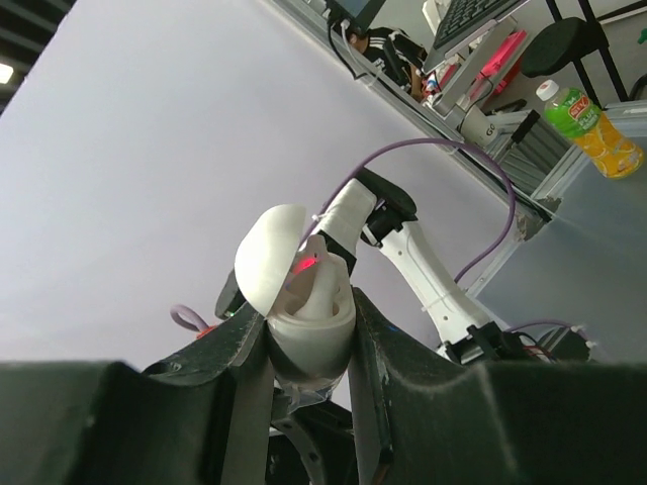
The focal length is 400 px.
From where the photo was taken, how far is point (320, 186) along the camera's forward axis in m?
0.78

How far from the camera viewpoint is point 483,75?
4.485 feet

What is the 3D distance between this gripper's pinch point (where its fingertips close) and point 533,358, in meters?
0.56

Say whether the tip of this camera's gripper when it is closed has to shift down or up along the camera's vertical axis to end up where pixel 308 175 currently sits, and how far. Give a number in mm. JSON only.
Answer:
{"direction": "up", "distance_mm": 155}

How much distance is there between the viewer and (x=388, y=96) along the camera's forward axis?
2.395 feet

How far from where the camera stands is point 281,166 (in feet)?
2.49

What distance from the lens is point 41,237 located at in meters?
0.74

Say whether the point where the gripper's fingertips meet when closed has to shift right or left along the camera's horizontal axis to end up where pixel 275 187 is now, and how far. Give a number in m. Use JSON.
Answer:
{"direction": "left", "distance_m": 0.076}

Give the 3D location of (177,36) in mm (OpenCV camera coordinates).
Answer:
(-242, -366, 687)

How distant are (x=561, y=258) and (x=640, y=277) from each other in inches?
5.83

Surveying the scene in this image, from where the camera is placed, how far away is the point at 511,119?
109.8cm

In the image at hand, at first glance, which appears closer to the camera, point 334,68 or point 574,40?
point 334,68

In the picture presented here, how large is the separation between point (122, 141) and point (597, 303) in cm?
83.8

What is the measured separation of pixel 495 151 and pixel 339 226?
757mm

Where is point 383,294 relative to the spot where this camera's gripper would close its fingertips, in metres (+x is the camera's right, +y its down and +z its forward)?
(0.150, 0.087, 0.717)

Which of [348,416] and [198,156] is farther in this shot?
[198,156]

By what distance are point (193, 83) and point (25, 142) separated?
319 mm

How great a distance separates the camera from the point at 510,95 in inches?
81.63

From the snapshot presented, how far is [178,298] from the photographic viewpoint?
2.618 feet

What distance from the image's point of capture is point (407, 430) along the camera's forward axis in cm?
5.5

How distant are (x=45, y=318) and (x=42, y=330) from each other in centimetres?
2.7

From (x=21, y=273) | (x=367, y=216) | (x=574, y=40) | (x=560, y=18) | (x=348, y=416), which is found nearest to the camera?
(x=348, y=416)

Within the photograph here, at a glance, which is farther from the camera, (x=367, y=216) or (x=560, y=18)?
(x=560, y=18)

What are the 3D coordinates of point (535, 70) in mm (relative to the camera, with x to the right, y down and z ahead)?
(916, -734, 1634)

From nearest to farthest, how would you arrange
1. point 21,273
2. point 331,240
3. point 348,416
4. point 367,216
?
point 348,416
point 331,240
point 367,216
point 21,273

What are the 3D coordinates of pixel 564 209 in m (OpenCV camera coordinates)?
(0.488, -0.072, 0.770)

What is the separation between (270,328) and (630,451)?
86mm
